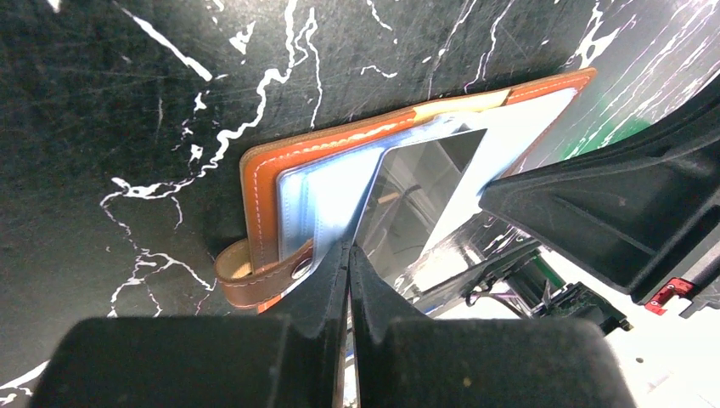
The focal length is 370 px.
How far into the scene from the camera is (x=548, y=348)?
32 millimetres

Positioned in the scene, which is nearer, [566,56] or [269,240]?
[269,240]

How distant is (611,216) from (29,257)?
21.6 cm

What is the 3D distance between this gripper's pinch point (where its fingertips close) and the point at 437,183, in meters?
0.05

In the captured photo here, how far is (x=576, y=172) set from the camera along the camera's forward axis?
0.17 m

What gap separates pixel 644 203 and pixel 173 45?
191 mm

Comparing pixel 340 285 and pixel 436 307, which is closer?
pixel 340 285

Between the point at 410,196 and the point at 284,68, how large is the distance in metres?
0.09

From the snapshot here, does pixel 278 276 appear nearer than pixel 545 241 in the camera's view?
Yes

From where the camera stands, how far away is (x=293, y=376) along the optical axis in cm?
3.9

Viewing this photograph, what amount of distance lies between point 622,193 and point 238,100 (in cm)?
17.2

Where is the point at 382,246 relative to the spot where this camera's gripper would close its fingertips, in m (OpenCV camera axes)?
(0.017, 0.001, 0.031)

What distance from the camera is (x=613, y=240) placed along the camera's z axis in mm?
173

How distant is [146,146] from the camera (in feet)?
0.26

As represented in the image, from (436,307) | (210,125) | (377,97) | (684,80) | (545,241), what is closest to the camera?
(210,125)

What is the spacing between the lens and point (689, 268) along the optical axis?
0.486 feet

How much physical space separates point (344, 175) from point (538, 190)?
120 mm

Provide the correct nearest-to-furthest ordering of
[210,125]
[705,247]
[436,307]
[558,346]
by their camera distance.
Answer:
1. [558,346]
2. [210,125]
3. [705,247]
4. [436,307]

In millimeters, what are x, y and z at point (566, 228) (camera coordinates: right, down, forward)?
(107, 10, 183)

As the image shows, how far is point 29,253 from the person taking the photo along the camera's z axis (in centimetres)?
8.4

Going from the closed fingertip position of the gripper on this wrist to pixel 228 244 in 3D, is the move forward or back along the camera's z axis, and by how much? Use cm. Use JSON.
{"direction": "back", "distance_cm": 2.7}

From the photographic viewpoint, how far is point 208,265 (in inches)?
4.94

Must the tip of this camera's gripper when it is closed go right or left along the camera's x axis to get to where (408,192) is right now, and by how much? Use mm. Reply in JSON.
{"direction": "right", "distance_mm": 26}

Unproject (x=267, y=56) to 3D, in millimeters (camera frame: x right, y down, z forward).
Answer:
(-19, -33, 79)

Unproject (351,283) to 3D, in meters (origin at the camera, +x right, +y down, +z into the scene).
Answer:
(-0.001, 0.021, 0.102)

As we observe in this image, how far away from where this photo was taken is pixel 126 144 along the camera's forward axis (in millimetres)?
76

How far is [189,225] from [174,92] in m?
0.04
